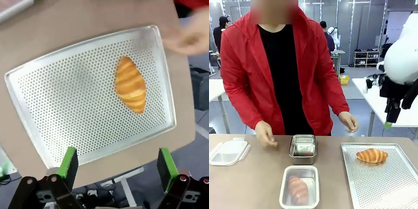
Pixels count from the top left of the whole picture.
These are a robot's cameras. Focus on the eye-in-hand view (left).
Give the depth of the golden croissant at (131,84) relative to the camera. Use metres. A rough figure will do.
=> 0.35 m from the camera.
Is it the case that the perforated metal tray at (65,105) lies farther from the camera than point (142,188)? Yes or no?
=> No
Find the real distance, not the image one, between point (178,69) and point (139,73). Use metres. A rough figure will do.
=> My estimate is 0.14 m.
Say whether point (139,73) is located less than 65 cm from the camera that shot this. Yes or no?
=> Yes
